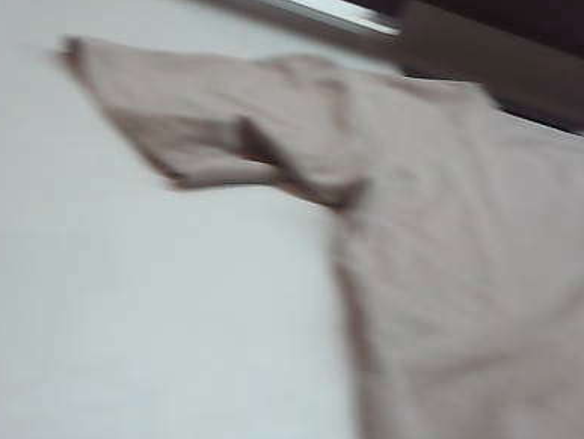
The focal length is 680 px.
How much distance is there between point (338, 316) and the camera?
0.348 m

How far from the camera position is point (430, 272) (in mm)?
413

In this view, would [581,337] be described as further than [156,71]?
No

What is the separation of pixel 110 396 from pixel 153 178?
0.161 meters

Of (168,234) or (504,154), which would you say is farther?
(504,154)

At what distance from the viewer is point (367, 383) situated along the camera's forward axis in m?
0.315

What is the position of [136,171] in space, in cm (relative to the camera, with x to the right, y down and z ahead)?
(-8.9, -2.8, 39.0)

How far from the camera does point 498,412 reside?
33.2cm

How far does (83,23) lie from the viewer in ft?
1.736

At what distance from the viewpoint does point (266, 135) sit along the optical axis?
0.437m

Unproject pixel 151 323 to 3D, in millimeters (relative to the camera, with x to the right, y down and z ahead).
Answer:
(-62, 46, 297)

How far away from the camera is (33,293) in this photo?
28.6 centimetres

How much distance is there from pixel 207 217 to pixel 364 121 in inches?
8.36

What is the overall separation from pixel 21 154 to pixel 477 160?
36.6 centimetres

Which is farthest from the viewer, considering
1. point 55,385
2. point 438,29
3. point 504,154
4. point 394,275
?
point 438,29

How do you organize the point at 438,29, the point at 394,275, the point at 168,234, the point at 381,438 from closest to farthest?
1. the point at 381,438
2. the point at 168,234
3. the point at 394,275
4. the point at 438,29

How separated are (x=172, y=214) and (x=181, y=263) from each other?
0.041 m

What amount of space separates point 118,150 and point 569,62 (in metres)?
0.581

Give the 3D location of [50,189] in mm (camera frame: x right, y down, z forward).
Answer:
(-124, -16, 348)

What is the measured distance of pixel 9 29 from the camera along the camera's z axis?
47.7 cm

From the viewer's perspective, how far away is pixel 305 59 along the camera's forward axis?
24.17 inches

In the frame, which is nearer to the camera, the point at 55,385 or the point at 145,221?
the point at 55,385

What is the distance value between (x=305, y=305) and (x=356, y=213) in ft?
0.363
